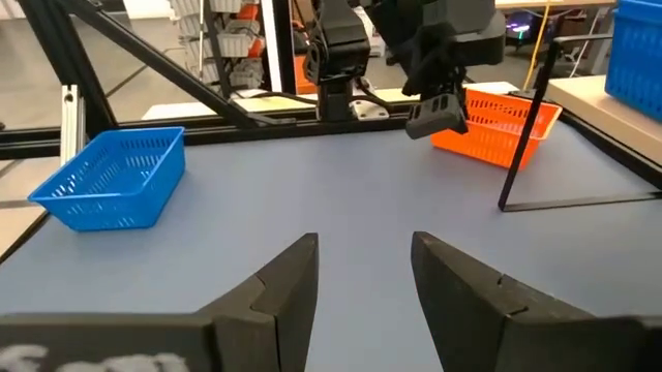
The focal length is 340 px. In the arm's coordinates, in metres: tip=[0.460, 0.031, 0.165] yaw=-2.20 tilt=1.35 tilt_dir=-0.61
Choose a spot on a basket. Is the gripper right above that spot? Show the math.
Basket: pixel (93, 184)
Spot straight below the gripper: below the image
Gap right in the image ≈ -0.319 m
Gap up in the image ≈ 0.263 m
Image right, in the arm's axes = (cos(yaw), sin(yaw)) = (cos(-2.20), sin(-2.20)) = (-0.589, -0.808)
Image up, in the arm's axes = (-sin(yaw), cos(yaw)) = (0.808, -0.589)
Move = gap right · image right + gap up · image up = -0.319 · (-0.589, -0.808) + 0.263 · (0.808, -0.589) = (0.400, 0.103) m
Target = tip + move = (0.460, 0.031) + (0.400, 0.103) = (0.860, 0.134) m
Length of the move = √(0.400² + 0.103²) = 0.413 m
Lined up (within 0.02 m)? 0.413 ≥ 0.02, so no
